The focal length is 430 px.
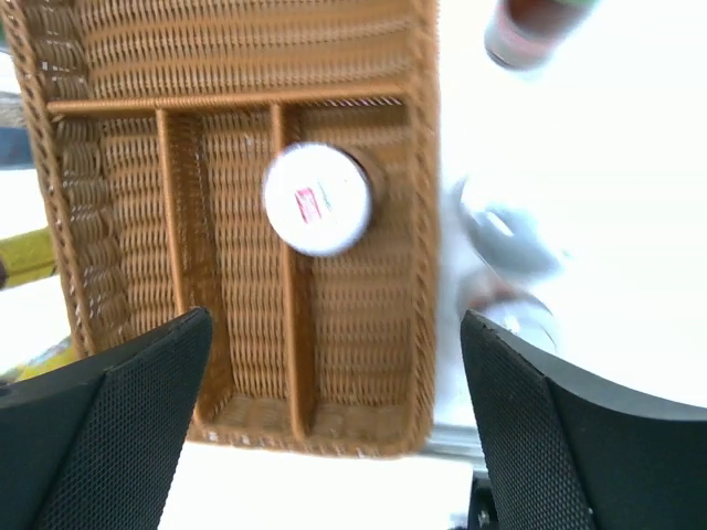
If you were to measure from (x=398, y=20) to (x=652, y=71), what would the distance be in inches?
6.92

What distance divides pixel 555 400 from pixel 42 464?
89 millimetres

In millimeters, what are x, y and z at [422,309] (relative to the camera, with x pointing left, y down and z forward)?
(-47, 26, 300)

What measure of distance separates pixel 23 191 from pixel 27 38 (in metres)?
0.15

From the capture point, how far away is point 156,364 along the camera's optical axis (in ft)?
0.36

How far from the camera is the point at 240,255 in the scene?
371 millimetres

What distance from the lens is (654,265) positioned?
1.057ft

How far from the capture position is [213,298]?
37.2 centimetres

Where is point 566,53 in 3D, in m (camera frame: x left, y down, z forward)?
(-0.146, -0.150, 0.295)

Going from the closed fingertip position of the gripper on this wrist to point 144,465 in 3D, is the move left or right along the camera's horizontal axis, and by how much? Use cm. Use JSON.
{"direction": "left", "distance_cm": 4.4}

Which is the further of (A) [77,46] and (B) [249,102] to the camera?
(A) [77,46]

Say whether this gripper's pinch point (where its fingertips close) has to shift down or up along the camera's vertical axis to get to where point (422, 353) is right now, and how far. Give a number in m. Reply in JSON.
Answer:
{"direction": "down", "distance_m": 0.042}

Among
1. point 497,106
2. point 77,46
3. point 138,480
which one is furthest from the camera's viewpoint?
point 77,46

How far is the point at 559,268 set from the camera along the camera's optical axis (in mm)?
335

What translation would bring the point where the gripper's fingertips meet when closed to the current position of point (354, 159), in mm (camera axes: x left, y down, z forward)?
(-6, -82, 104)

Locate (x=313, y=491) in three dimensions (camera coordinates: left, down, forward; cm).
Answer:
(4.1, 22.1, 43.2)

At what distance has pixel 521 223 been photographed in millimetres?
331

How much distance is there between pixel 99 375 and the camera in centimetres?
8.8

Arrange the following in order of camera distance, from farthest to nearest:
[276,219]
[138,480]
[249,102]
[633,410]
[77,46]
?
[77,46]
[249,102]
[276,219]
[138,480]
[633,410]

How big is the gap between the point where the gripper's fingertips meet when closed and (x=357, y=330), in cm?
22.3

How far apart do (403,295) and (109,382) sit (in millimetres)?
282

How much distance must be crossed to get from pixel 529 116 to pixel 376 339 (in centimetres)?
21.0

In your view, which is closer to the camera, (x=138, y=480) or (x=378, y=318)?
(x=138, y=480)

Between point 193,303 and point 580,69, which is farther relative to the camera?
point 193,303

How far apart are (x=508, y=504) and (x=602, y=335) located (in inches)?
11.34

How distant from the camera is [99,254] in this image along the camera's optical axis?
36.6 centimetres

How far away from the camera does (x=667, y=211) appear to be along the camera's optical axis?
31.1 centimetres
